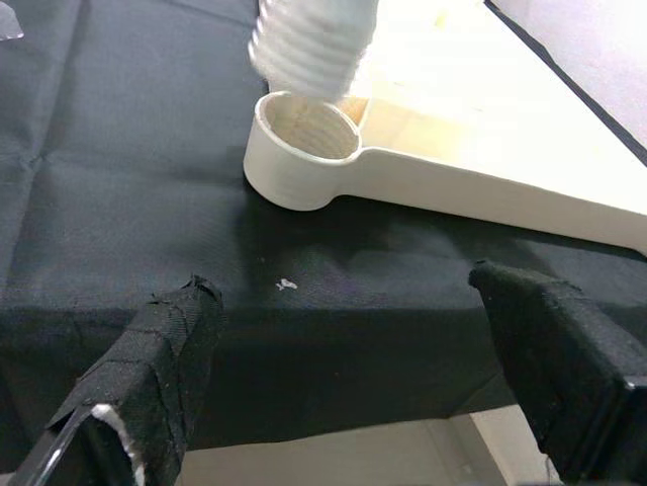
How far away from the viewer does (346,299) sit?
0.631 feet

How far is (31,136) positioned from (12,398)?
0.110m

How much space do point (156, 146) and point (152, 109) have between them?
3.0cm

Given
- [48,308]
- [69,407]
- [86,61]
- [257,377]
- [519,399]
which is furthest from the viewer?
[86,61]

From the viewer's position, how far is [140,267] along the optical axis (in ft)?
0.529

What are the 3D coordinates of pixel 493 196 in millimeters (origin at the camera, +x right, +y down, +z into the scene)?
(109, -31, 269)

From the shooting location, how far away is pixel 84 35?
24.0 centimetres

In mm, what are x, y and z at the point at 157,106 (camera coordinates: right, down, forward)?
(-95, -77, 226)

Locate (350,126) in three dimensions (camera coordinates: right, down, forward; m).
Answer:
(0.012, -0.062, 0.215)

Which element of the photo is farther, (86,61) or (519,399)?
(86,61)

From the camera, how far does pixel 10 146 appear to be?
0.172 m

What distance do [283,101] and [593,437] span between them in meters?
0.191

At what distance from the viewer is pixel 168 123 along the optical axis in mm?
221

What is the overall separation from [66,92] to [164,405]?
0.202 m

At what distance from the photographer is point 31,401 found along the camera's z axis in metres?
0.153

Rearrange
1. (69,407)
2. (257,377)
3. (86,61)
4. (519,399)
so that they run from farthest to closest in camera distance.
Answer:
(86,61), (257,377), (519,399), (69,407)

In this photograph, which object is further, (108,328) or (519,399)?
(108,328)

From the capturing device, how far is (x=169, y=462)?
0.231ft

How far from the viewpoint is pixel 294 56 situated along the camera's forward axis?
17.1 cm

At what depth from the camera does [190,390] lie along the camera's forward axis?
3.07 inches

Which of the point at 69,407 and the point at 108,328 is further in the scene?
the point at 108,328

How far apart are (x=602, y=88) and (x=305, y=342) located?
2.426ft

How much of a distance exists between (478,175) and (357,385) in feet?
0.473
